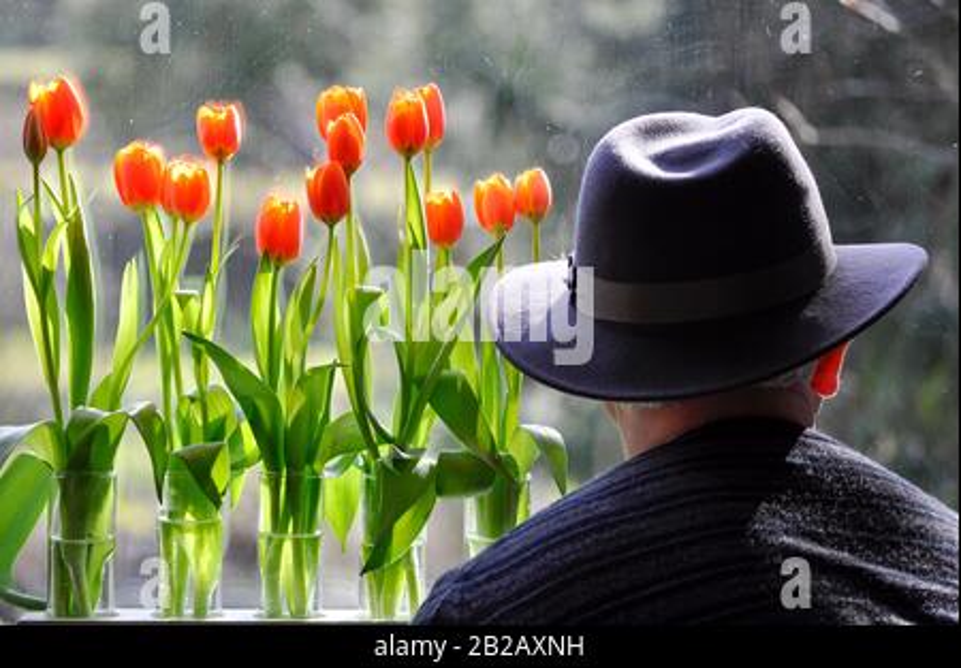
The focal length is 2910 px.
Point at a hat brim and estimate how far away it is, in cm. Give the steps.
Location: (692, 342)
Endpoints: (505, 355), (910, 287)
Size in the image = sqrt((910 - 505)^2 + (355 - 287)^2) = 411 px
True size ≈ 29.7 cm
Depth = focal length * true size / size in the image = 2910 * 29.7 / 411 = 210.3 cm
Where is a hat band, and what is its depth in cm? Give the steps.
Location: (703, 291)
Endpoints: (577, 306), (833, 269)
Size in the image = sqrt((833 - 577)^2 + (306 - 269)^2) = 259 px
True size ≈ 18.8 cm
Depth = focal length * true size / size in the image = 2910 * 18.8 / 259 = 211.2 cm
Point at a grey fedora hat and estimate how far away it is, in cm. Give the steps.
Location: (692, 267)
Endpoints: (492, 319), (923, 250)
Size in the image = sqrt((923 - 492)^2 + (319 - 250)^2) = 436 px
True size ≈ 31.8 cm
Depth = focal length * true size / size in the image = 2910 * 31.8 / 436 = 212.2 cm
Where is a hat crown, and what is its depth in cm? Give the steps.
Location: (697, 199)
Endpoints: (577, 212), (816, 188)
Size in the image = sqrt((816 - 577)^2 + (212 - 188)^2) = 240 px
True size ≈ 17.5 cm
Depth = focal length * true size / size in the image = 2910 * 17.5 / 240 = 212.2 cm
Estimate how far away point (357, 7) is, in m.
2.37
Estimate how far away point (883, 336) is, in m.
2.42
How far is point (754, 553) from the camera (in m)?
1.98
